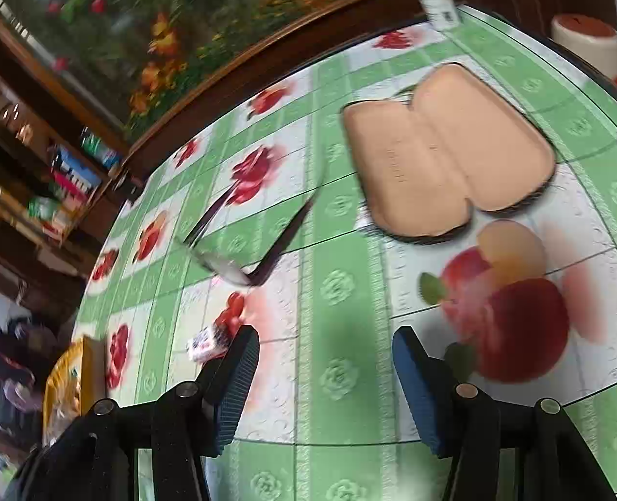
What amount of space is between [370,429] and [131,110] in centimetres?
157.4

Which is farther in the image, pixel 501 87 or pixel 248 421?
pixel 501 87

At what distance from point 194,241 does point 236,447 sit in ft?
0.736

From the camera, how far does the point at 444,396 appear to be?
70mm

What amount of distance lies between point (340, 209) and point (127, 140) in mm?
1516

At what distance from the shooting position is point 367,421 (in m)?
0.135

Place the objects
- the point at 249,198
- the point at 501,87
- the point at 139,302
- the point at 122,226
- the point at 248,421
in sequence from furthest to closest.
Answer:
the point at 122,226 → the point at 139,302 → the point at 249,198 → the point at 501,87 → the point at 248,421

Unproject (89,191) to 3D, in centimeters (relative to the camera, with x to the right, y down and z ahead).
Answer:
(-140.5, -38.0, 150.3)

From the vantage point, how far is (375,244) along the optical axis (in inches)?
7.47

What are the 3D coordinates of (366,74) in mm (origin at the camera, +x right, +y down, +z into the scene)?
(69, -219, 319)

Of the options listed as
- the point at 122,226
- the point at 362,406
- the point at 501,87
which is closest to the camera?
the point at 362,406

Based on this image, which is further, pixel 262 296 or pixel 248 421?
pixel 262 296

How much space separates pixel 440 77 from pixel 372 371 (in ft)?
0.764

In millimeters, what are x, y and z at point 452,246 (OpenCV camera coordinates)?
(83, -3, 159)

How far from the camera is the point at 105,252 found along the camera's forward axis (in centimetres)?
52.3

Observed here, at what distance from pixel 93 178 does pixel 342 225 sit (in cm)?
179.9

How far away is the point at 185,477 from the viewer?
0.151ft

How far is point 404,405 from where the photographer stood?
0.424 feet

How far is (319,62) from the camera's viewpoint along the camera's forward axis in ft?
1.348

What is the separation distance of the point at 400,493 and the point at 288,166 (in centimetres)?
28.3

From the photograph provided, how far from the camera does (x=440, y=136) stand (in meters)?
0.191

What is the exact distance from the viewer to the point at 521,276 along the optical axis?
0.416 feet

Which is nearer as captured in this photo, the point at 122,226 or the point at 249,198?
the point at 249,198
